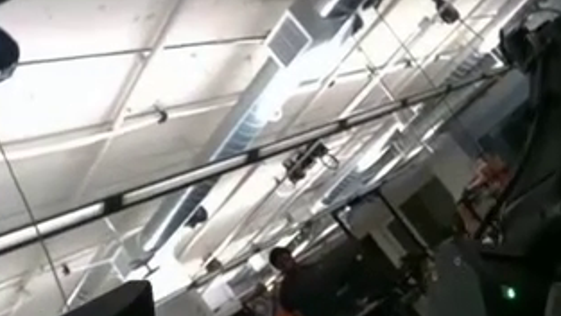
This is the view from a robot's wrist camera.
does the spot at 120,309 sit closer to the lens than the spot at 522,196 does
yes

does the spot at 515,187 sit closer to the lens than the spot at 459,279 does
no

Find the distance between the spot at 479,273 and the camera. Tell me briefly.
0.299 m.

